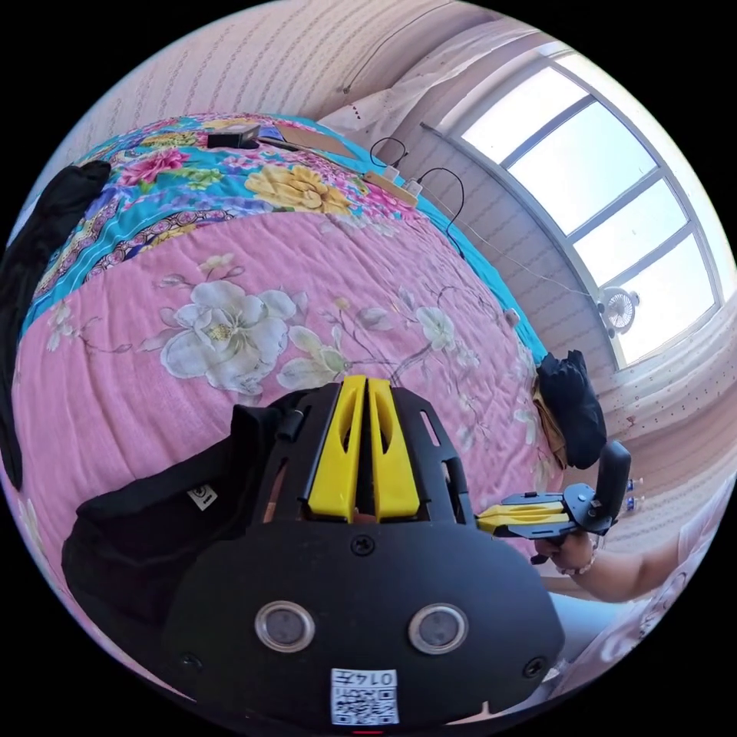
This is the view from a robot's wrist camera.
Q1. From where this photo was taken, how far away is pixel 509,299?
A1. approximately 691 mm

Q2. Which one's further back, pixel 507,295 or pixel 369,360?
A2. pixel 507,295

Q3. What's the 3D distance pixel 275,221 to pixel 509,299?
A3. approximately 801 mm

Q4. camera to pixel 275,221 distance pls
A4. approximately 258 mm

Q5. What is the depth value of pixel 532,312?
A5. approximately 1150 mm

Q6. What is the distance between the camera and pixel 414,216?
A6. approximately 548 mm

